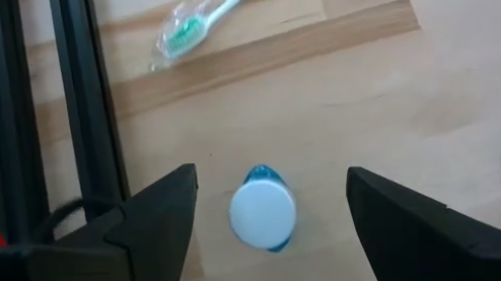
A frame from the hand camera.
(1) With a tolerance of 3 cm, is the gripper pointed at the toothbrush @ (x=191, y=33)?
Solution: No
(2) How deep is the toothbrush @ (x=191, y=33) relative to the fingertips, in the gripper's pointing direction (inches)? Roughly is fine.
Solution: Around 4 in
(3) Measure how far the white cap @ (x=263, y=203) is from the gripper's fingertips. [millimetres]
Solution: Around 9 mm
